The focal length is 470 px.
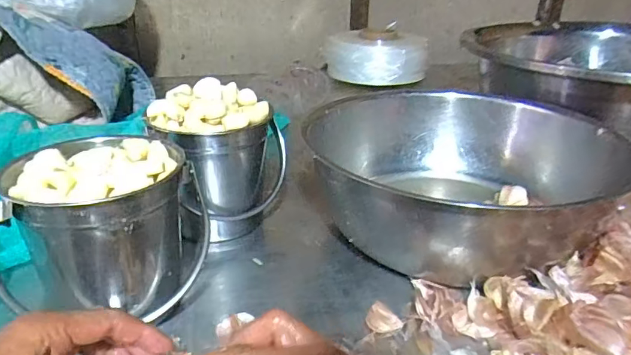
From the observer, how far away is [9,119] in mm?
569

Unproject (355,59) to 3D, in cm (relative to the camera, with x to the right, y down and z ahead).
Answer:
(9.2, -26.9, 106.1)

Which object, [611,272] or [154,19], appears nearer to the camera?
[611,272]

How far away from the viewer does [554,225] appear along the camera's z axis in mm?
410

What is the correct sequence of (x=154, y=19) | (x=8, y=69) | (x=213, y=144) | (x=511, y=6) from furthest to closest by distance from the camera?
(x=511, y=6) → (x=154, y=19) → (x=8, y=69) → (x=213, y=144)

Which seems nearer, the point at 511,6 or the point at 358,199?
the point at 358,199

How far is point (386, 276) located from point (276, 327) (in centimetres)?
20.5

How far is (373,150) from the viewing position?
557 mm

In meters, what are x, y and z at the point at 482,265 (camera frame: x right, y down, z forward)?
(0.151, 0.079, 0.421)

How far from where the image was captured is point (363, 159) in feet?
1.788

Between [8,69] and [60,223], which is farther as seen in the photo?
[8,69]

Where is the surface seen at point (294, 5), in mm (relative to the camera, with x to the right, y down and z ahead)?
(-54, -448, 1221)

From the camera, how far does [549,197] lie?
0.521 m

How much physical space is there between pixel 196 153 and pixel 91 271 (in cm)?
16.2

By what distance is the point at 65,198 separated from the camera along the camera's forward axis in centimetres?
33.1

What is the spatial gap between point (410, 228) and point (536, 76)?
0.415m

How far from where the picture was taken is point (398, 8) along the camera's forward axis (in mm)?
1285

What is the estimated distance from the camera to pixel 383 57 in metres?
1.015

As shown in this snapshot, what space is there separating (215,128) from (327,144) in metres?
0.151

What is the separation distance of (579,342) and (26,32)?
2.428ft

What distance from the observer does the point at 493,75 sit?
0.756 metres

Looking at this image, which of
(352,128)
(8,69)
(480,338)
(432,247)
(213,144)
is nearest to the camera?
(480,338)

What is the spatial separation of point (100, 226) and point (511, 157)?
44.4 cm
